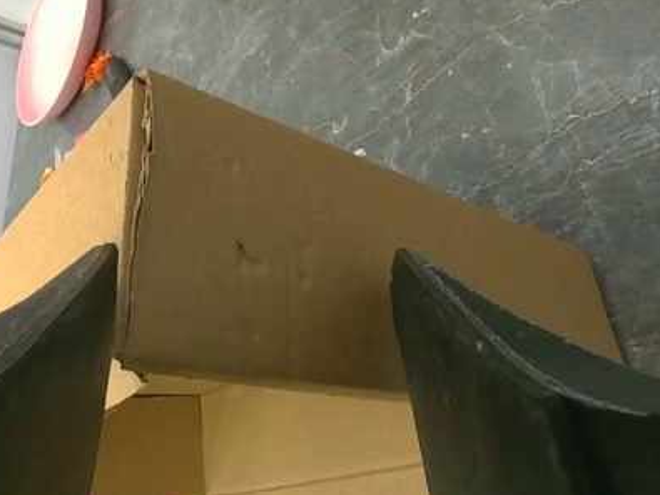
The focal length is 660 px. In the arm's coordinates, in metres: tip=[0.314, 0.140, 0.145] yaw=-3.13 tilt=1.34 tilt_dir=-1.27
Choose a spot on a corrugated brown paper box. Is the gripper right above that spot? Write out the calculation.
Corrugated brown paper box: at (256, 233)
Going straight down, the gripper lands at: (261, 263)
Gap right in the picture ≈ 0.006 m
Gap up in the picture ≈ 0.005 m
Picture right, in the arm's axes = (cos(yaw), sin(yaw)) = (cos(-3.13), sin(-3.13)) = (-1.000, -0.012)
Picture up, in the arm's axes = (-sin(yaw), cos(yaw)) = (0.012, -1.000)
Move = gap right × picture right + gap up × picture up = 0.006 × (-1.000, -0.012) + 0.005 × (0.012, -1.000) = (-0.006, -0.005) m
New position = tip + move = (0.314, 0.140) + (-0.006, -0.005) = (0.308, 0.135) m
Length of the move = √((-0.006)² + (-0.005)²) = 0.008 m
Lined up (within 0.02 m)? 0.008 < 0.02, so yes
